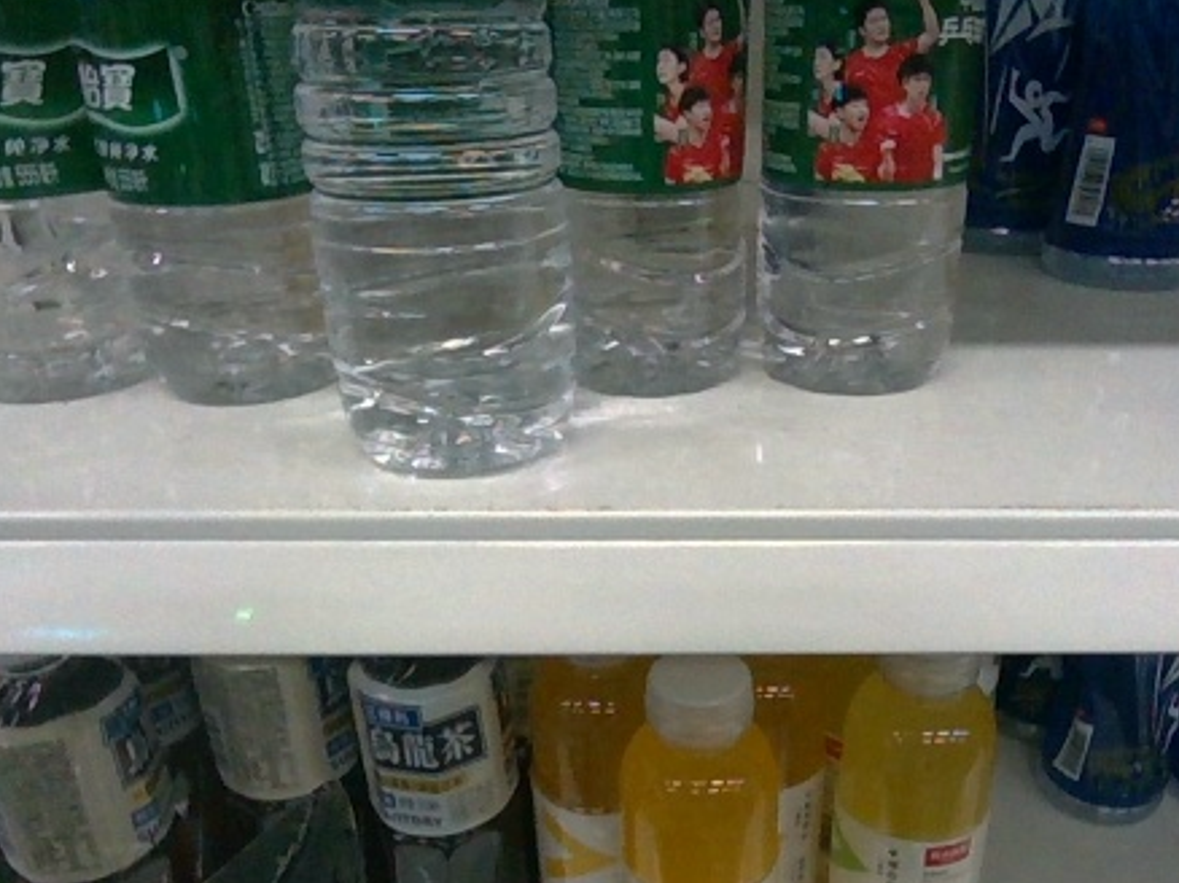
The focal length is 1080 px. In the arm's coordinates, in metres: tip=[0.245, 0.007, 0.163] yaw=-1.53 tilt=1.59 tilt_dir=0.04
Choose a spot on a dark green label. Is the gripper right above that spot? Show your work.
Dark green label: pixel (876, 60)
Spot straight below the gripper: below the picture
Offset right in the picture ~ 0.034 m
Offset up in the picture ~ 0.243 m
Picture right, in the arm's axes = (cos(yaw), sin(yaw)) = (cos(-1.53), sin(-1.53)) = (0.041, -0.999)
Picture up, in the arm's axes = (-sin(yaw), cos(yaw)) = (0.999, 0.041)
Move = offset right * picture right + offset up * picture up = 0.034 * (0.041, -0.999) + 0.243 * (0.999, 0.041) = (0.244, -0.024) m
Goal = tip + move = (0.245, 0.007) + (0.244, -0.024) = (0.489, -0.017) m
Distance to move = sqrt(0.244**2 + (-0.024)**2) = 0.245 m
Lined up (within 0.02 m)? 0.245 >= 0.02, so no
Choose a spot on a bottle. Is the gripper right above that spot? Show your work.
Bottle: pixel (695, 771)
Spot straight below the gripper: below the picture
Offset right in the picture ~ -0.011 m
Offset up in the picture ~ 0.236 m
Picture right, in the arm's axes = (cos(yaw), sin(yaw)) = (cos(-1.53), sin(-1.53)) = (0.041, -0.999)
Picture up, in the arm's axes = (-sin(yaw), cos(yaw)) = (0.999, 0.041)
Move = offset right * picture right + offset up * picture up = -0.011 * (0.041, -0.999) + 0.236 * (0.999, 0.041) = (0.235, 0.021) m
Goal = tip + move = (0.245, 0.007) + (0.235, 0.021) = (0.480, 0.028) m
Distance to move = sqrt(0.235**2 + 0.021**2) = 0.236 m
Lined up (within 0.02 m)? 0.236 >= 0.02, so no
